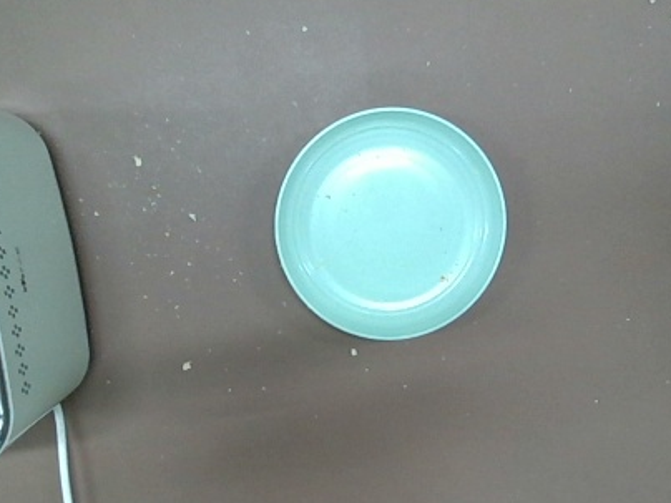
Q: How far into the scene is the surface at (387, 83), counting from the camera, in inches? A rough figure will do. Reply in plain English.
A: Looks like 22 in.
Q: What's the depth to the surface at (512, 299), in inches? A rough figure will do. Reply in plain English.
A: Somewhere near 23 in.
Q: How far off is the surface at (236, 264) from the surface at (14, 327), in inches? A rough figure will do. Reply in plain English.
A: Around 8 in.
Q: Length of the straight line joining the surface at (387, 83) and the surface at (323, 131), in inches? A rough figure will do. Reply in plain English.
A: They're about 3 in apart.
